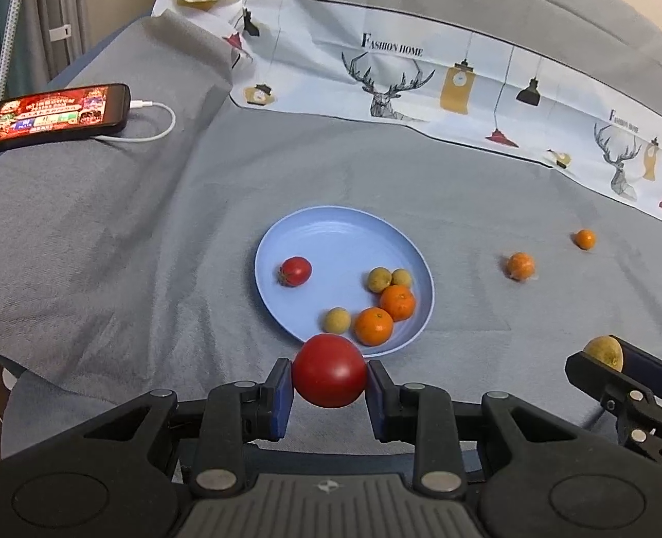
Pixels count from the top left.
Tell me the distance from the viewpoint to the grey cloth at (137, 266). 33.7 centimeters.
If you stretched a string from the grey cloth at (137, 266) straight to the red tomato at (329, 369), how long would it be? 27.8 centimeters.
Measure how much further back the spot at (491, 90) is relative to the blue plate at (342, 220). 22.6 centimeters.
